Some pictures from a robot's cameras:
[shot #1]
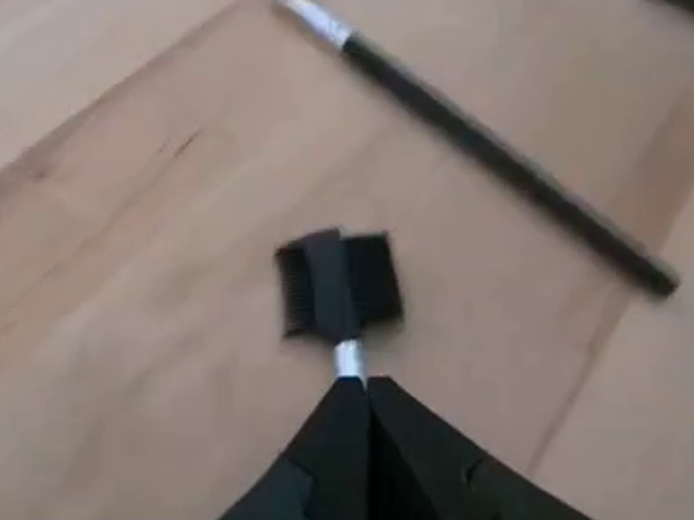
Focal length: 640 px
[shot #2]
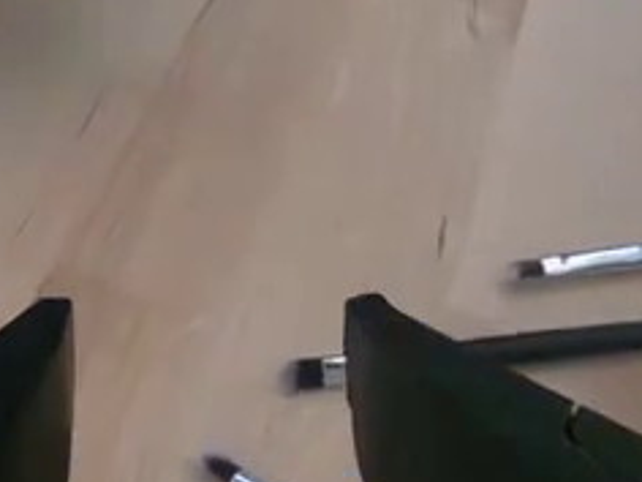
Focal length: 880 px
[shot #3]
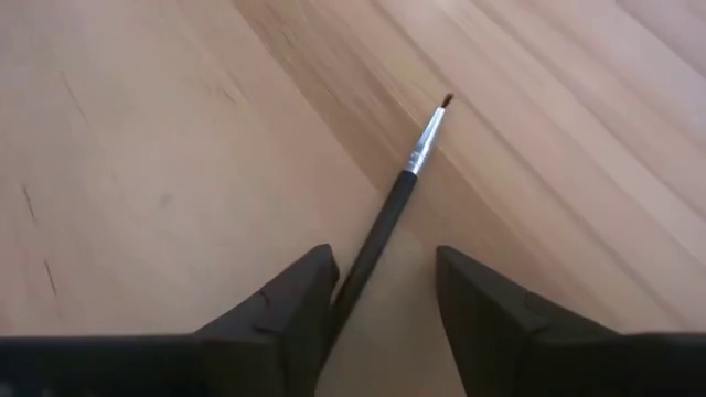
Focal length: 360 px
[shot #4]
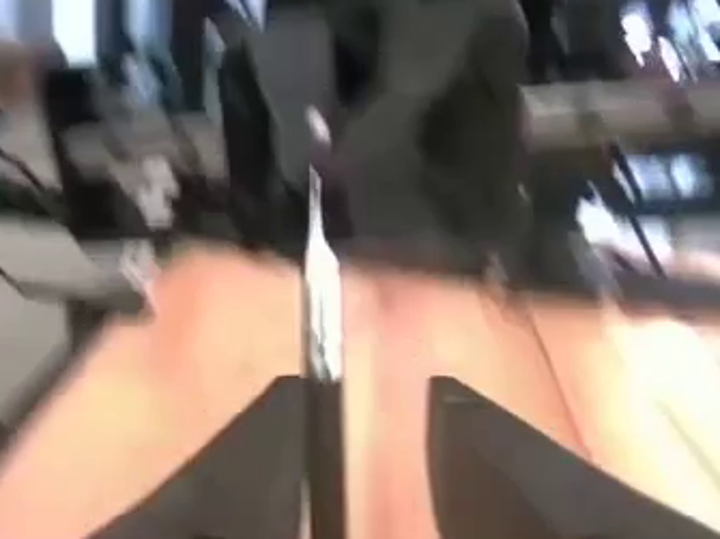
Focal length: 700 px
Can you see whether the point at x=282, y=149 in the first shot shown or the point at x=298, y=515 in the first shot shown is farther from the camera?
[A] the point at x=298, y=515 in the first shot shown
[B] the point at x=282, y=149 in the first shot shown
B
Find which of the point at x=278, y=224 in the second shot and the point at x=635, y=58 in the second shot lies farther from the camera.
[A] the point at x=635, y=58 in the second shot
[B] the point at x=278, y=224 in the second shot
A
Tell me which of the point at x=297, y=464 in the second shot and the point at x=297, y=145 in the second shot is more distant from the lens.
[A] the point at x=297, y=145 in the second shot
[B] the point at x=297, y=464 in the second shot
A
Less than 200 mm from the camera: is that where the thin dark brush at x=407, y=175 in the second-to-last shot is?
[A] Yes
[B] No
A
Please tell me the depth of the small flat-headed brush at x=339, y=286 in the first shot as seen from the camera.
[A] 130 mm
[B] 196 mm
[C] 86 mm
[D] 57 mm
A
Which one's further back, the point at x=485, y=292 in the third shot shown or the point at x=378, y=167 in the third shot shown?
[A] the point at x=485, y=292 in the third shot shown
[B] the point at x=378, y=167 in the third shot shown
B
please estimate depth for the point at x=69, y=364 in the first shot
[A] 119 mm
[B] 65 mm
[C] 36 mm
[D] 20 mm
A
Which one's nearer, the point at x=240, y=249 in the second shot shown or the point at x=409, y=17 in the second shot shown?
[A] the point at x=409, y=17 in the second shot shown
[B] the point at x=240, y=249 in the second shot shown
B
